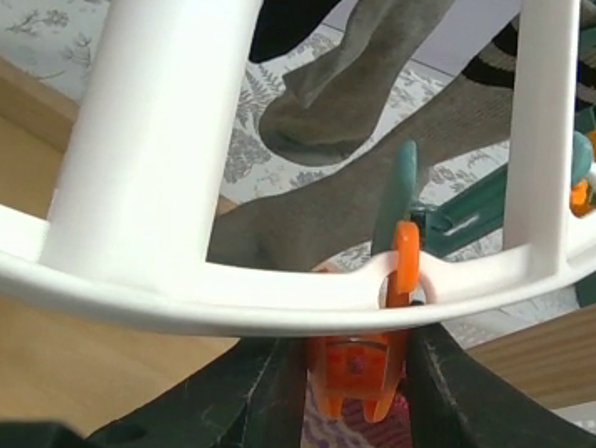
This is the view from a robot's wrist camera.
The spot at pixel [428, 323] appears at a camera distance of 120mm.
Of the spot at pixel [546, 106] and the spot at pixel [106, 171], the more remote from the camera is the spot at pixel [546, 106].
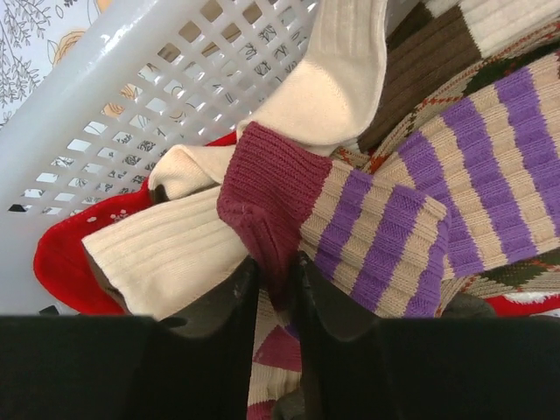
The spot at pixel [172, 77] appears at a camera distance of 131mm.
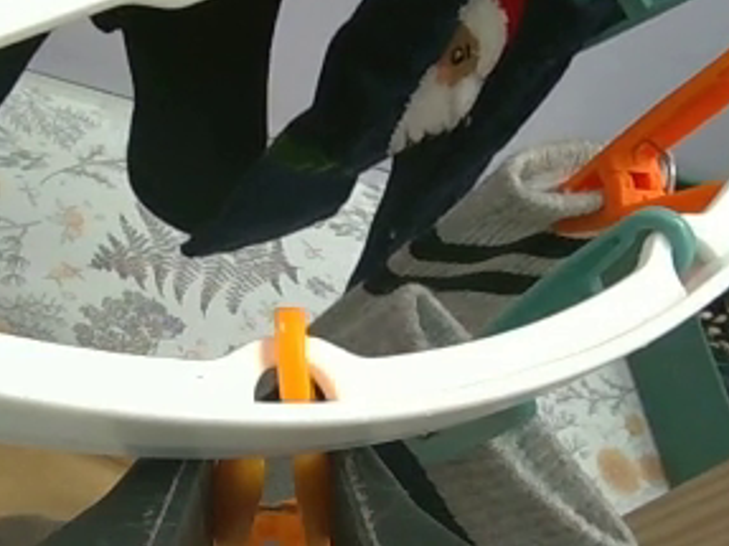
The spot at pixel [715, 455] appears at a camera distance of 770mm.
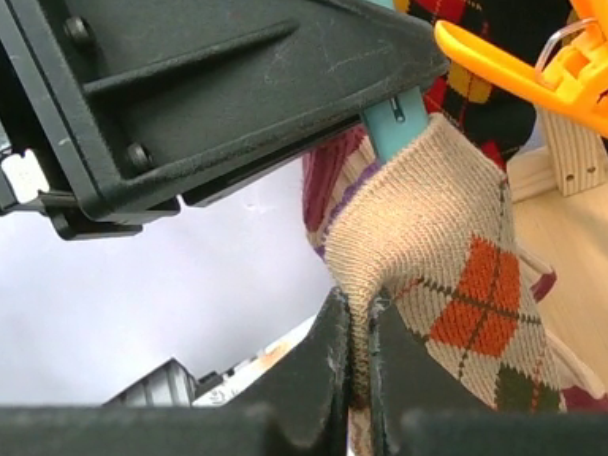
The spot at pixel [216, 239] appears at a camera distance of 651mm.
